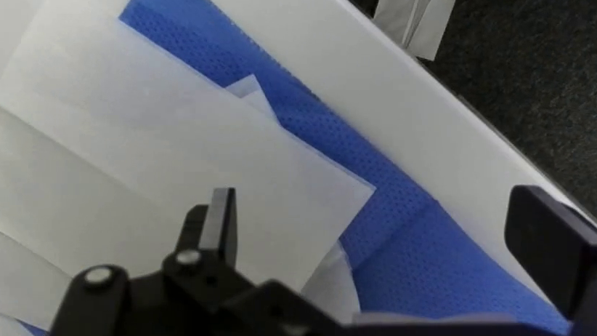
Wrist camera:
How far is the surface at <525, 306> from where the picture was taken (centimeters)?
27.4 centimeters.
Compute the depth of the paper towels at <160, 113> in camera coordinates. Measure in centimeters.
26.0 centimeters.
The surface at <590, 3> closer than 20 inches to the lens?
No.
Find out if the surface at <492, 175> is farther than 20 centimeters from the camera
Yes.
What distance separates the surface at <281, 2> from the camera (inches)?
9.7 inches.
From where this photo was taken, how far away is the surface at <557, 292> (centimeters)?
13.6 centimeters.
